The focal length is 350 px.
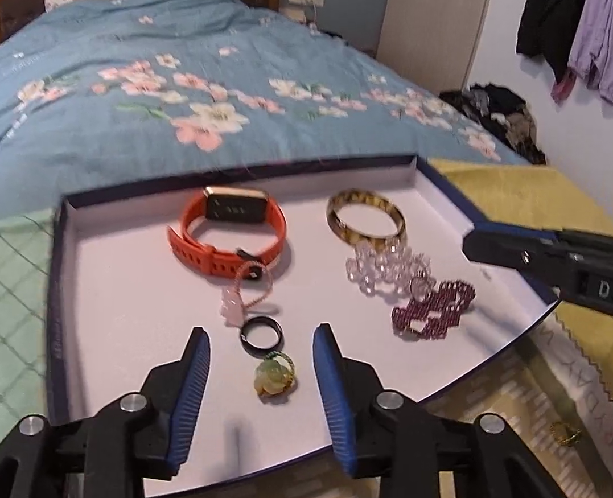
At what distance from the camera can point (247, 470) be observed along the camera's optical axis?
0.417 feet

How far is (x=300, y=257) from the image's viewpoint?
22.6 centimetres

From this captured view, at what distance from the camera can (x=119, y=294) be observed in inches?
6.95

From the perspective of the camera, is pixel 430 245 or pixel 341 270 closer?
pixel 341 270

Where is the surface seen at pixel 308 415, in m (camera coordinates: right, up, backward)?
(0.003, -0.078, -0.152)

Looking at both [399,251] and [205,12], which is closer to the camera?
[399,251]

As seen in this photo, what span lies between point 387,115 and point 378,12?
2.101 meters

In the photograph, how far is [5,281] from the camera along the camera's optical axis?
0.522 ft

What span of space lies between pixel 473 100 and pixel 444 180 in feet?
5.063

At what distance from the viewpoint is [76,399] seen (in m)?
0.122

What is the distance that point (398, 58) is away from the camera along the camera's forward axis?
2.196m

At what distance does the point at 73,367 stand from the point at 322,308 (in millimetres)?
138

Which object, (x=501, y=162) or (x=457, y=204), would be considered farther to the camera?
(x=501, y=162)

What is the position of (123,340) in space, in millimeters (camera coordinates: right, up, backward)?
(-92, -47, -158)

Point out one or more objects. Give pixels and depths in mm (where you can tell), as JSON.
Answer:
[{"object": "clear bead bracelet", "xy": [381, 266]}, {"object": "green jade ring", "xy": [273, 377]}, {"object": "tortoiseshell bangle", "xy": [365, 221]}, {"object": "black ring", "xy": [260, 334]}, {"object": "gold ring", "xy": [567, 431]}, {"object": "orange watch", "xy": [228, 235], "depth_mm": 227}]

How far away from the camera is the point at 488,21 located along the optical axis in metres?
1.446

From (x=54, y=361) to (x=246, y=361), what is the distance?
0.092 metres

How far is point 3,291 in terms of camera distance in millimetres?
154
